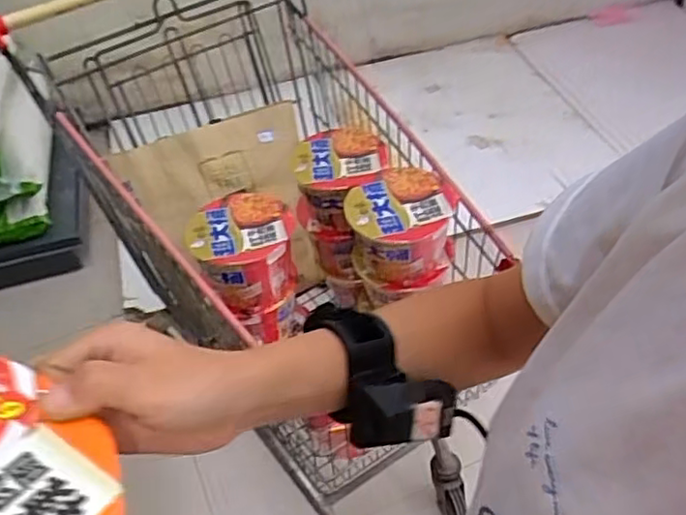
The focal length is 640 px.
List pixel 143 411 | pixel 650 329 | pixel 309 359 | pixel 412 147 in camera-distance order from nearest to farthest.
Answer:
pixel 650 329
pixel 143 411
pixel 309 359
pixel 412 147

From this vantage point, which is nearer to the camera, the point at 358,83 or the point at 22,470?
the point at 22,470

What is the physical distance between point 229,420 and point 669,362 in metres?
0.201

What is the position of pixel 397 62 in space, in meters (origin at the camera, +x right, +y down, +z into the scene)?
(0.201, -0.723, 2.381)

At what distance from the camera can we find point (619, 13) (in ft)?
7.966

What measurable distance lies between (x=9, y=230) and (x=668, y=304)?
6.084 feet

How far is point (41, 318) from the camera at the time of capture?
5.434 ft

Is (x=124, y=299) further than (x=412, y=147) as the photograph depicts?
Yes

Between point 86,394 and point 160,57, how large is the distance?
3.076ft

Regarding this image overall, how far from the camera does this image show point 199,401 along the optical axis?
0.304m

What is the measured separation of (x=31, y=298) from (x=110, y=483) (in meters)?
1.580

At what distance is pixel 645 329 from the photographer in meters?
0.250

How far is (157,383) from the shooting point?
11.47 inches

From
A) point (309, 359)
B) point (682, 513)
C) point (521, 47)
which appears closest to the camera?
point (682, 513)

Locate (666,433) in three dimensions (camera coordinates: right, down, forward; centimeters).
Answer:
(11.3, 6.1, 22.4)

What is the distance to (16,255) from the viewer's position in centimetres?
182.8

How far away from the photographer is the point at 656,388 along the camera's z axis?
233mm

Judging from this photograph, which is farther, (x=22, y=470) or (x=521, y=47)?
(x=521, y=47)

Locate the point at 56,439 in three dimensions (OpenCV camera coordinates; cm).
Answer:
(-12.0, 7.6, 26.9)

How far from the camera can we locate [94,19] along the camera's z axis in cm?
113.8

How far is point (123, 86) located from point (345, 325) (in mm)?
855

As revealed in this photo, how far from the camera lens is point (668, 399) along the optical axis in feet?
0.743

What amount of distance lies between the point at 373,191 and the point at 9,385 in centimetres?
65.0
